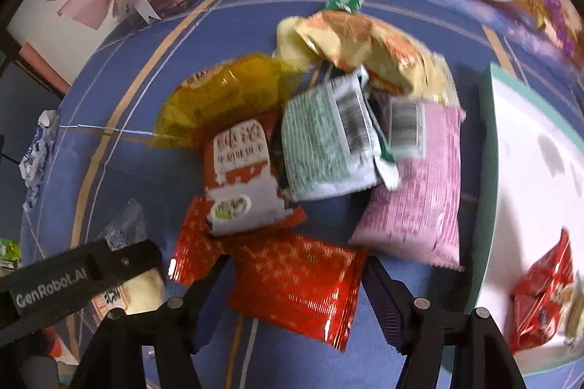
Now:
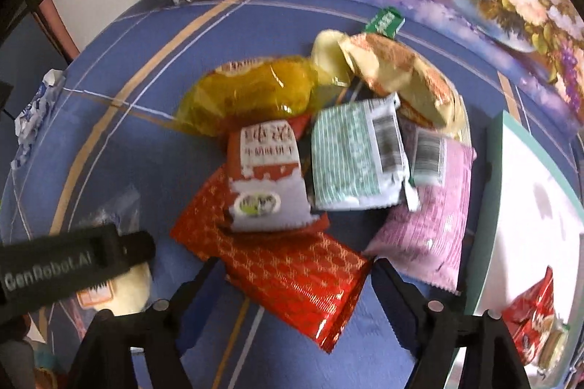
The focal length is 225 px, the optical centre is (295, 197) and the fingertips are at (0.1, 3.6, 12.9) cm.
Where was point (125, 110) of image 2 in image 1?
[117, 137]
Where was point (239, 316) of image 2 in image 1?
[237, 327]
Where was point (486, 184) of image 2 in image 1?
[483, 144]
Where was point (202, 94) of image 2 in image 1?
[173, 110]
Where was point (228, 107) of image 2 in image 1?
[199, 118]
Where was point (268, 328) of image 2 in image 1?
[265, 338]
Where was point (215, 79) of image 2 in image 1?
[181, 93]
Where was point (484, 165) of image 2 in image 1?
[478, 124]
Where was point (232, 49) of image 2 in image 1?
[206, 58]
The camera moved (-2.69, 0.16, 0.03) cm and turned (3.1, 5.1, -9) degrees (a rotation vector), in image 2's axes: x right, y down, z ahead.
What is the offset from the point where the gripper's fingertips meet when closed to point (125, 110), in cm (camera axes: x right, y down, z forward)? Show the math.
Match in image 1: (117, 137)
Lens distortion: too large to triangulate
Depth by eye ~ 18.7 cm
Right of the camera ~ -19.2 cm
Down from the camera ~ -9.8 cm
From the fingertips = (right, down, depth) - fingertips = (-19.2, -9.8, 18.7) - (0.1, 3.6, 12.9) = (-19.3, -13.4, 5.8) cm
Between the fingers? no
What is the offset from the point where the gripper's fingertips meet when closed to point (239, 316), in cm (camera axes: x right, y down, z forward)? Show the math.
Match in image 1: (237, 327)
Lens distortion: noticeable, but triangulation still works here
Without the rotation = (237, 327) rotated by (-3.1, -5.1, 9) degrees = (191, 335)
Shift in x = 191 - 239 = -48 px
Pixels from centre = 191 - 295 = -104 px
Depth = (focal length * move right - pixels from centre * move ahead) / shift = (225 * (-2.69) - (-104) * 0.03) / (-48) = (-605.25 - (-3.12)) / (-48) = -602.13 / (-48) = 12.5 cm
Right of the camera ~ -3.6 cm
Down from the camera ~ 7.5 cm
From the fingertips = (right, down, depth) - fingertips = (-3.6, 7.5, 12.5) - (0.1, 3.6, 12.9) = (-3.7, 3.9, -0.4) cm
Between the fingers? no
